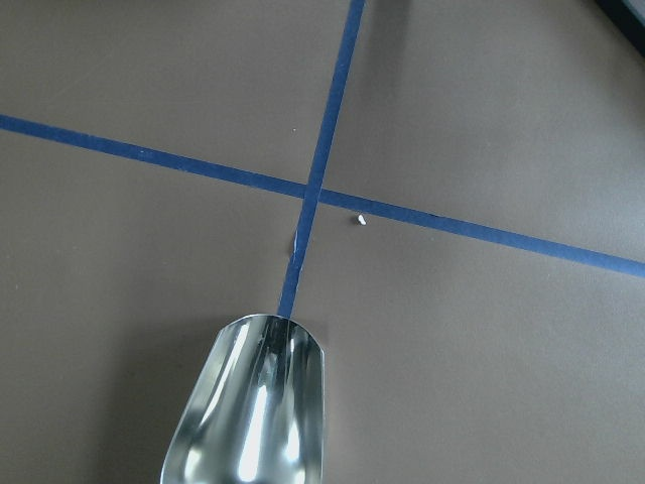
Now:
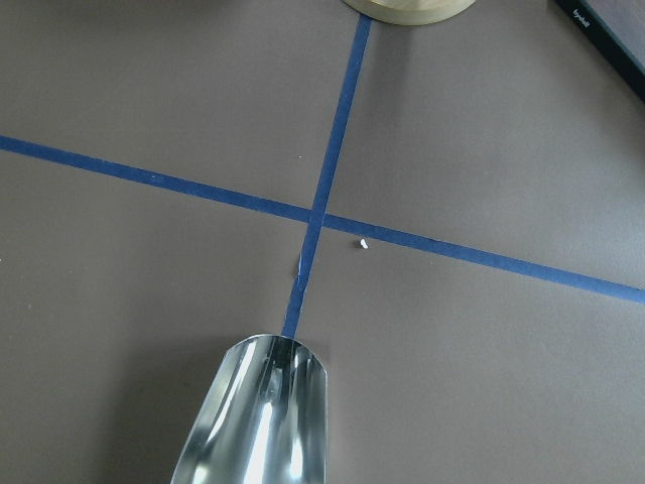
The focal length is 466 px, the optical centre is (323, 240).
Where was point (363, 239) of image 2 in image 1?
[361, 215]
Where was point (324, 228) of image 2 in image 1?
[320, 204]
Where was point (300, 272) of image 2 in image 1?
[296, 250]
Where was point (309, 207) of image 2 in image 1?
[305, 182]
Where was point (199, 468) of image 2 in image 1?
[192, 451]
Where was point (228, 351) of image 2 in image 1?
[221, 331]
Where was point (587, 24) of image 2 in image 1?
out of view
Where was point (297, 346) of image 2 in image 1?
[293, 326]
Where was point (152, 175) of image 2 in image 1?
[141, 151]
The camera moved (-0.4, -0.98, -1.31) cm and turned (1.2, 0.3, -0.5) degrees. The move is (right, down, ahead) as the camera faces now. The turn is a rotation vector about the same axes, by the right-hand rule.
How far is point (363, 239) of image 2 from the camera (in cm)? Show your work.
In image 1: (361, 215)
Lens distortion: small
Corrected for the turn = (361, 215) rotated by (-1.2, -0.3, 0.5) degrees = (359, 225)
Parallax in y = 225 − 239 = -14 px
Pixels from centre = 225 − 240 = -15 px
Depth = (focal length × move down − pixels from centre × move ahead) / parallax = (466 × (-0.98) − (-15) × (-1.31)) / (-14) = (-456.68 − 19.65) / (-14) = -476.33 / (-14) = 34.0 cm
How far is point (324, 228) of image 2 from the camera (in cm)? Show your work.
In image 1: (320, 204)
Lens distortion: small
Corrected for the turn = (320, 204) rotated by (-1.2, -0.3, 0.5) degrees = (318, 214)
Parallax in y = 214 − 228 = -14 px
Pixels from centre = 214 − 240 = -26 px
Depth = (focal length × move down − pixels from centre × move ahead) / parallax = (466 × (-0.98) − (-26) × (-1.31)) / (-14) = (-456.68 − 34.06) / (-14) = -490.74 / (-14) = 35.1 cm
